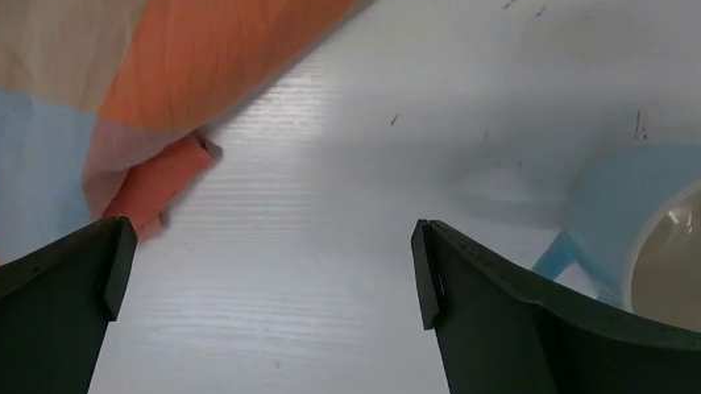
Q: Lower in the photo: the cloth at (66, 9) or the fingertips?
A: the fingertips
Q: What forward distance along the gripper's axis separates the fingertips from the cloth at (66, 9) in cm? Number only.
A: 15.0
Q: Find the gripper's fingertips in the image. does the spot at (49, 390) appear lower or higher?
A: lower
